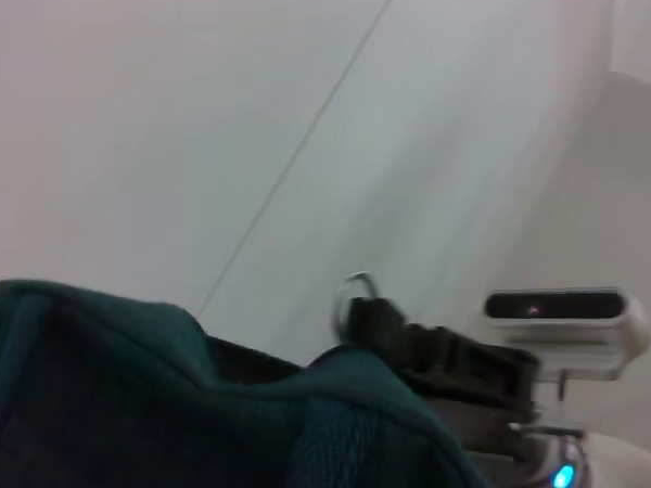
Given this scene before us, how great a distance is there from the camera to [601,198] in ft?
5.427

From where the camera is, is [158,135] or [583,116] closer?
[158,135]

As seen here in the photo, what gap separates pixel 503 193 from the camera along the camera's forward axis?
134.5cm

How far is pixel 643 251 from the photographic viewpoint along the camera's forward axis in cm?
160.5

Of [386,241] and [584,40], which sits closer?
[386,241]

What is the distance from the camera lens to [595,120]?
1693mm

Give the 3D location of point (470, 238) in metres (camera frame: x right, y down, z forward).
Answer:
(0.282, -0.012, 1.296)

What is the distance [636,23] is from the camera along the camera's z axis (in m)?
1.512

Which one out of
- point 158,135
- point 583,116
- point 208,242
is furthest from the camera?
point 583,116

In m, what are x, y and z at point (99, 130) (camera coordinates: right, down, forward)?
(-0.162, -0.081, 0.474)

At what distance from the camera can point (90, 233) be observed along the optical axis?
51.2 centimetres

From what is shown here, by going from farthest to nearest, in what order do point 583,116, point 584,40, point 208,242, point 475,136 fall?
point 583,116, point 584,40, point 475,136, point 208,242

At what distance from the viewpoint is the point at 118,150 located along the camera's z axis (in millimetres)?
496

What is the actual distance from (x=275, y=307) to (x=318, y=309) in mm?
111

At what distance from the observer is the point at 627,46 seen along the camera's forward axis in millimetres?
1580

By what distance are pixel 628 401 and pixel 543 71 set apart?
0.812 meters

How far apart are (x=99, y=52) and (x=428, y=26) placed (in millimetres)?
461

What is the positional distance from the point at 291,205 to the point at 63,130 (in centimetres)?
30.7

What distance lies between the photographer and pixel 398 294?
111.1 cm

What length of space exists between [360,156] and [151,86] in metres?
0.351

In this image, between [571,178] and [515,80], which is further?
[571,178]

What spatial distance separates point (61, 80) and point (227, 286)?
30.9cm

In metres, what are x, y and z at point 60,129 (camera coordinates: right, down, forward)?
(-0.179, -0.077, 0.448)
